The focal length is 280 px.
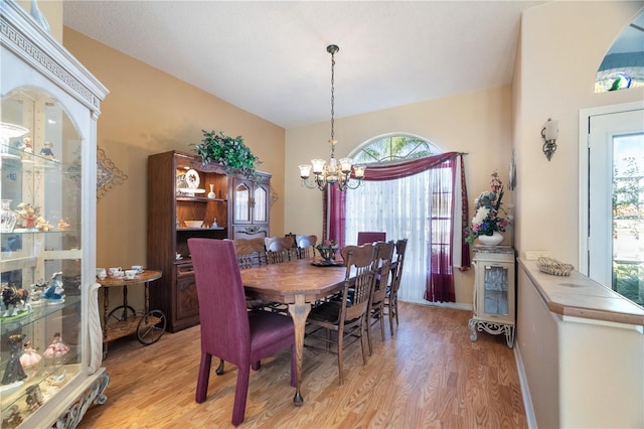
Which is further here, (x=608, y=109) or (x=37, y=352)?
(x=608, y=109)

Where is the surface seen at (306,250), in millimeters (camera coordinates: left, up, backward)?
(230, -527, -4105)

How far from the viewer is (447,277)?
12.9 feet

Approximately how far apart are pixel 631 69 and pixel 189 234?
454 cm

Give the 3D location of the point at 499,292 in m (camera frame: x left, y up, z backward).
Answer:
(-1.86, -0.82, -2.91)

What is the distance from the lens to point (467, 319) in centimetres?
351

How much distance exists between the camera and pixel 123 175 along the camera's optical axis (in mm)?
3027

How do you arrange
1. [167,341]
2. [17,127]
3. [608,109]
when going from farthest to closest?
[167,341], [608,109], [17,127]

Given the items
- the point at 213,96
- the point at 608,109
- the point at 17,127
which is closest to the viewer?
the point at 17,127

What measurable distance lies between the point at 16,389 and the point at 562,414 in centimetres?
237

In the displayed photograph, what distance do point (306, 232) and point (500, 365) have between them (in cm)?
352

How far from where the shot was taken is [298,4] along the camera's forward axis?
230 cm

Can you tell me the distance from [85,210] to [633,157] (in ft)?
12.2

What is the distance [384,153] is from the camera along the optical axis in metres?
4.63

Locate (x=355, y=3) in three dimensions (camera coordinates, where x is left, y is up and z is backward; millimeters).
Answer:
(-277, 1734, -2289)

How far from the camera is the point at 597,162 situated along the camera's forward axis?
2119mm

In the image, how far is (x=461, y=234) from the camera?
12.8 ft

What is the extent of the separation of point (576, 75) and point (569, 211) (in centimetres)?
108

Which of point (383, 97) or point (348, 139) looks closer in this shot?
point (383, 97)

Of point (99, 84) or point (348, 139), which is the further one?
point (348, 139)

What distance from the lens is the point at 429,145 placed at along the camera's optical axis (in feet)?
14.0

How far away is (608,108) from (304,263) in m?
2.84

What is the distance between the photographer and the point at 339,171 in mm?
2875
